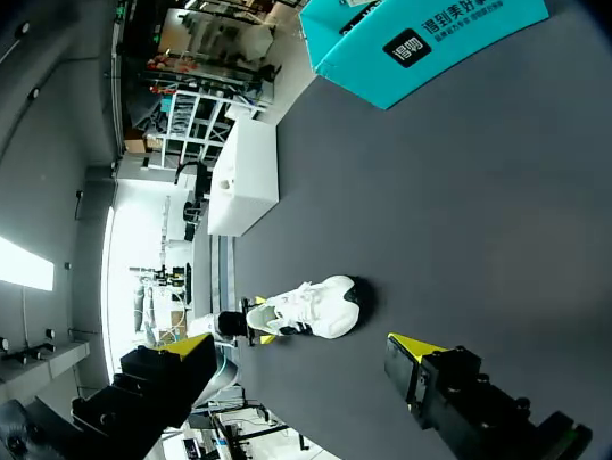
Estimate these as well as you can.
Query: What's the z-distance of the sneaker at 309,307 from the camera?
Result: 15.3 inches
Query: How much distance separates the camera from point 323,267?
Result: 19.4 inches
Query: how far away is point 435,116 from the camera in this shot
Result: 11.6 inches
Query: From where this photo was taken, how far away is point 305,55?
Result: 95.7 inches
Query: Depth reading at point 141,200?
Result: 167.0 inches
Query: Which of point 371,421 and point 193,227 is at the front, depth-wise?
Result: Point 371,421
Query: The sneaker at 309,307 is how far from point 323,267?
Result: 4.8 inches
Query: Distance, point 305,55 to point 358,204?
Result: 116.4 inches
